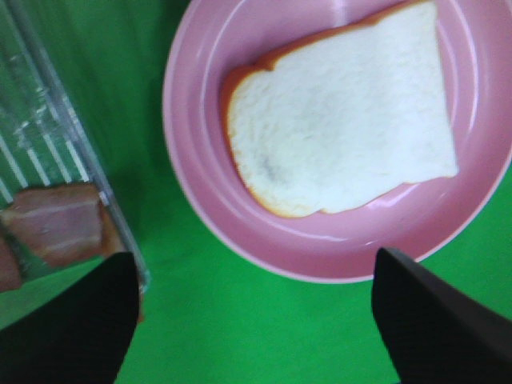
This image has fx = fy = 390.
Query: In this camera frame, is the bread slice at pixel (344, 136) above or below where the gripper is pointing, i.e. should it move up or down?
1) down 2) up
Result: 2
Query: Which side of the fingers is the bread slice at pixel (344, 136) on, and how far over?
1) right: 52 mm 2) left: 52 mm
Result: 1
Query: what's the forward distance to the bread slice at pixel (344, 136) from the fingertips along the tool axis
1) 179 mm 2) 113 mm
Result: 2
